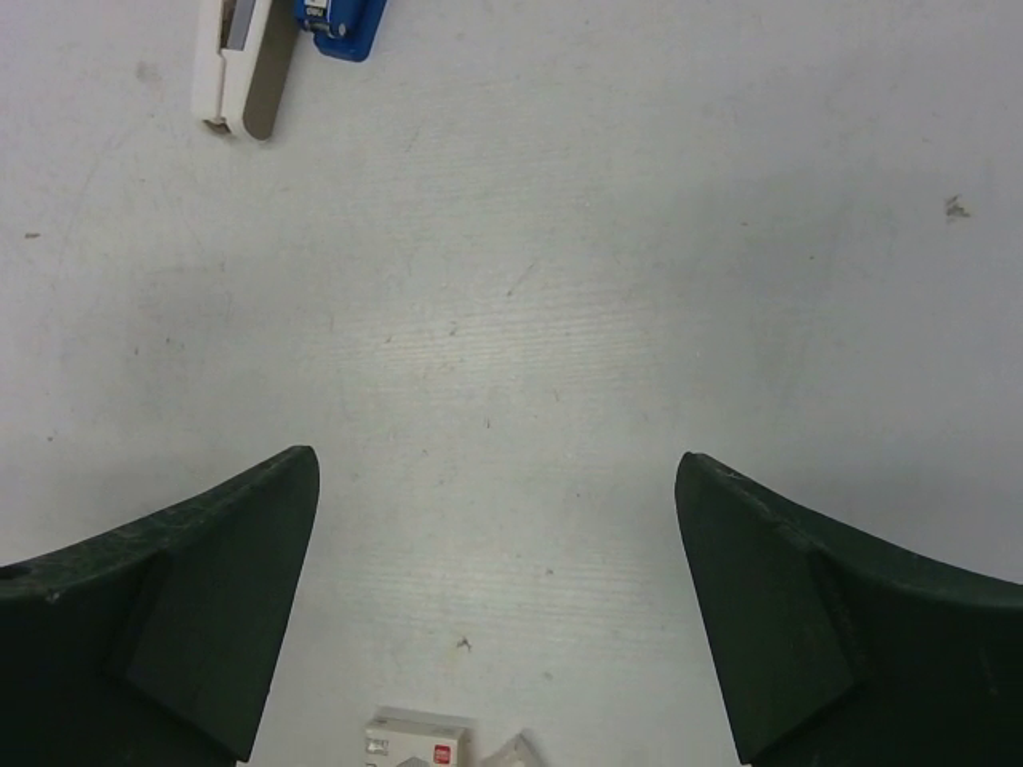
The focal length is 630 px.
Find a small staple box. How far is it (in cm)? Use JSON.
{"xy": [395, 742], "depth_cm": 31.8}
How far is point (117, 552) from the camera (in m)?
0.083
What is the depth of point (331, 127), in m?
0.352
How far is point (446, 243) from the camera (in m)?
0.334
